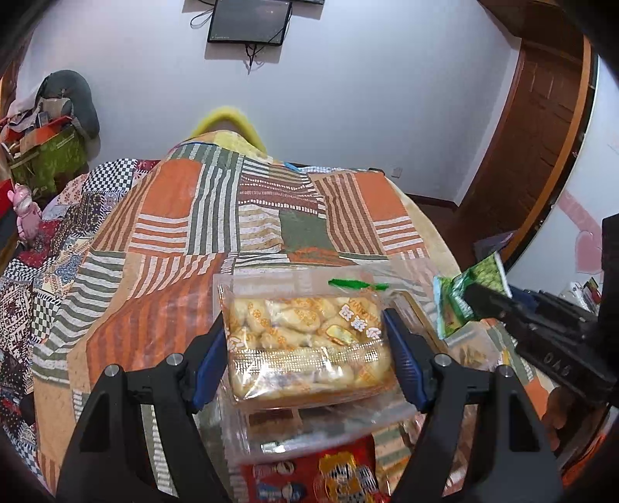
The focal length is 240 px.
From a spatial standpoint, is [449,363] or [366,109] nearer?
[449,363]

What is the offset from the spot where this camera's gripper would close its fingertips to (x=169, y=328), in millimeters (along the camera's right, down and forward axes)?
(-153, 50, 85)

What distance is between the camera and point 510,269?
1.006 meters

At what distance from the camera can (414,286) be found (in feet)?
1.252

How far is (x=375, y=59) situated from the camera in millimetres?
1061

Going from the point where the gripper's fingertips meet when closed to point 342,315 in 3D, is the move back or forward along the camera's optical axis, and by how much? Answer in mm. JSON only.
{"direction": "back", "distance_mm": 27}

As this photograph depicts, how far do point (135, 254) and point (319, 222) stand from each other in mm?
380

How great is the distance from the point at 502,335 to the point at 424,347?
0.319 metres

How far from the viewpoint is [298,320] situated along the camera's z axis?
0.100 m

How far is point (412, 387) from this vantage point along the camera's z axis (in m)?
0.070

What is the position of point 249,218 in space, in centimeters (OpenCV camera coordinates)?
(-11.6, -6.2, 44.1)

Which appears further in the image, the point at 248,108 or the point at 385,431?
the point at 248,108

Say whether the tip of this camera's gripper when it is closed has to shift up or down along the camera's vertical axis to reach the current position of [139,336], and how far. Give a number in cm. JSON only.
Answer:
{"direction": "down", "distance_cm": 5.9}

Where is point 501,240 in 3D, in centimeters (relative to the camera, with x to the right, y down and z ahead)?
(135.4, -7.3, 128.2)

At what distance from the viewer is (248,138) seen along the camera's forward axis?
1282 millimetres

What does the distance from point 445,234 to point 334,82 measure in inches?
55.23

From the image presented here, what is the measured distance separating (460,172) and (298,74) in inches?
66.70

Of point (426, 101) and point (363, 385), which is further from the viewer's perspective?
point (426, 101)

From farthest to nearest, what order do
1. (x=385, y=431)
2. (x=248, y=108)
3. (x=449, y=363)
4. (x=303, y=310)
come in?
(x=248, y=108) > (x=385, y=431) > (x=303, y=310) > (x=449, y=363)

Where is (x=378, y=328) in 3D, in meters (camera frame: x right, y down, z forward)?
(0.031, 0.036, 0.101)

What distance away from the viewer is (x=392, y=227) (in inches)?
21.55

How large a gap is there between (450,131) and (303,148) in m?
1.224

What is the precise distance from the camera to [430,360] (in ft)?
0.242

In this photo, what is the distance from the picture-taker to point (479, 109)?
4.501 feet

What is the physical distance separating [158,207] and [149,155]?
3.689 ft

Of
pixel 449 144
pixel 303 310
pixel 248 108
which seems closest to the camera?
pixel 303 310

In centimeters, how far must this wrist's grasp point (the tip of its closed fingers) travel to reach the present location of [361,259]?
35.5
